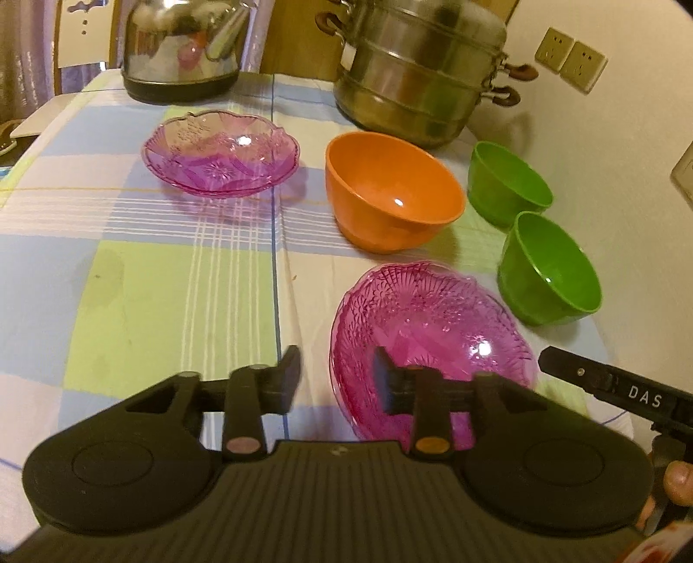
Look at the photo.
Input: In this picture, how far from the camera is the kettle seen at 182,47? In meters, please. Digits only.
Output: 0.356
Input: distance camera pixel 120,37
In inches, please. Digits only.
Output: 35.1
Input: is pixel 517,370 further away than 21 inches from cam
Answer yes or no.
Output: No.
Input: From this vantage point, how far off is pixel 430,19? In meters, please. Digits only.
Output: 0.336
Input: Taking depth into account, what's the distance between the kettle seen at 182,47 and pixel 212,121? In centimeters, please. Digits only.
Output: 15.9
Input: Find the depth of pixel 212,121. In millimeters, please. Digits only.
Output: 369
